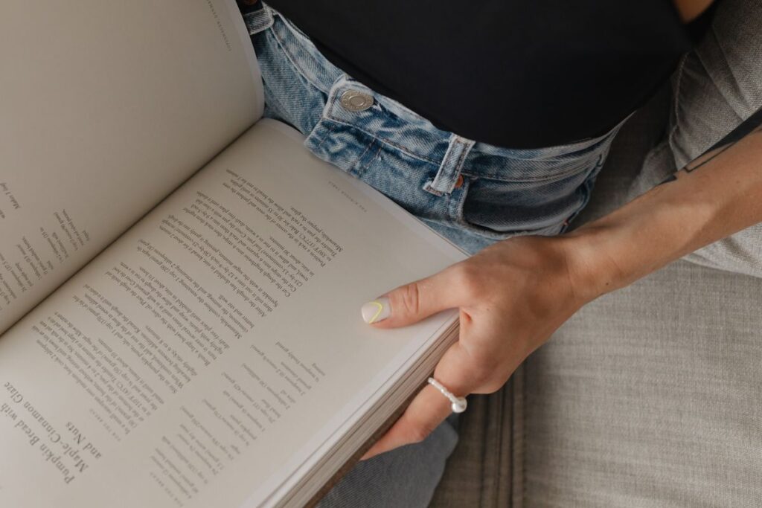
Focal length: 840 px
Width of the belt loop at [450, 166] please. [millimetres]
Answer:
Around 12 millimetres across.
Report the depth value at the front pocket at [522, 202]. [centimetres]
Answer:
The depth is 58.1 centimetres.
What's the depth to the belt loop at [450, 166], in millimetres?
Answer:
About 525 millimetres.
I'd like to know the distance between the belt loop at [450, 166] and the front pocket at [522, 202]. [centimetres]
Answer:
It's about 8.1 centimetres.
